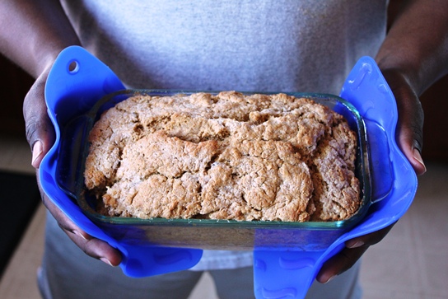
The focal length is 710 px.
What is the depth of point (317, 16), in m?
0.653
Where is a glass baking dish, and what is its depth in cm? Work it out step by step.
Pixel: (204, 226)
Endpoints: (56, 179), (367, 208)
Span in pixels = √((367 - 56)² + (208 - 179)²) = 312 px
Real span ≈ 24.5 cm
Depth = focal length × real span / span in pixels = 710 × 24.5 / 312 = 55.8 cm
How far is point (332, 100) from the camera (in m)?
0.605
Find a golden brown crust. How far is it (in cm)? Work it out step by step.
Pixel: (223, 158)
Endpoints: (90, 153), (352, 163)
Span in pixels = √((352 - 90)² + (163 - 153)²) = 262 px
Real span ≈ 20.5 cm
Depth = focal length × real span / span in pixels = 710 × 20.5 / 262 = 55.6 cm
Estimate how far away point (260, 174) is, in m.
0.543
